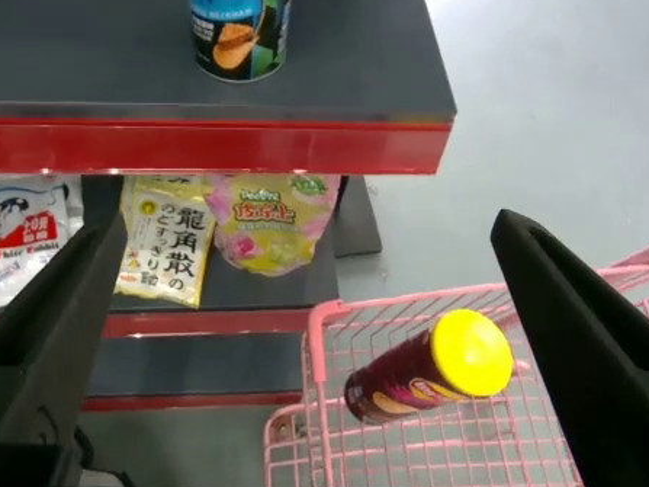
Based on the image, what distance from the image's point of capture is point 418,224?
56.70 inches

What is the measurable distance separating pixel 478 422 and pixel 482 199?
0.67 m

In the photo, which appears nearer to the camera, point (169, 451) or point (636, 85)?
point (169, 451)

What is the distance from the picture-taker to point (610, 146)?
172.7 centimetres

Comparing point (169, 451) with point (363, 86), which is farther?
point (169, 451)

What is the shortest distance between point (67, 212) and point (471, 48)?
5.347 feet

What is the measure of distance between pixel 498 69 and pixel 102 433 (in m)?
1.74

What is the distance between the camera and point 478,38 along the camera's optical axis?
1864 mm

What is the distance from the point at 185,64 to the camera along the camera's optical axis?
1.046 ft

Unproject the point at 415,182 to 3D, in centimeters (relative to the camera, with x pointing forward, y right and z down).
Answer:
(150.4, 27.6, -18.6)

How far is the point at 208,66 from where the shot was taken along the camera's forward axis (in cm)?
30.9

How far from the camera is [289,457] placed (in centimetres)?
104.9

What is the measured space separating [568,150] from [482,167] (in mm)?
329

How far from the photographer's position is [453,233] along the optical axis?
144.8 centimetres

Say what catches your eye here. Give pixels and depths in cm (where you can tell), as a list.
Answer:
- pink cart [389,330]
- yellow lid [474,353]: 38.8 cm

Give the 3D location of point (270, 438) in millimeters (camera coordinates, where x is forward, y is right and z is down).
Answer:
(992, -114, 408)

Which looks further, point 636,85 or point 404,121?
point 636,85

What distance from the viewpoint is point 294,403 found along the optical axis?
1057 millimetres
